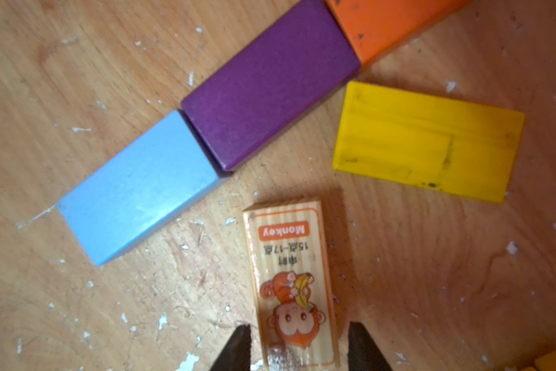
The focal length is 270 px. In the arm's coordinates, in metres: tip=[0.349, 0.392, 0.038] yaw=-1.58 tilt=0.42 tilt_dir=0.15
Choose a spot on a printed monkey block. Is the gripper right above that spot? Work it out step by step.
Printed monkey block: pixel (290, 286)
Going straight down, the gripper lands at: (303, 334)
Error right in the picture ≈ -0.005 m
Error up in the picture ≈ 0.017 m
Picture right, in the arm's axes = (cos(yaw), sin(yaw)) = (cos(-1.58), sin(-1.58)) = (-0.009, -1.000)
Picture up, in the arm's axes = (-sin(yaw), cos(yaw)) = (1.000, -0.009)
Move = error right · picture right + error up · picture up = -0.005 · (-0.009, -1.000) + 0.017 · (1.000, -0.009) = (0.017, 0.005) m
Goal = tip + move = (0.349, 0.392) + (0.017, 0.005) = (0.366, 0.397) m
Length of the move = √(0.017² + 0.005²) = 0.018 m
Lined up (within 0.02 m)? 0.018 < 0.02, so yes
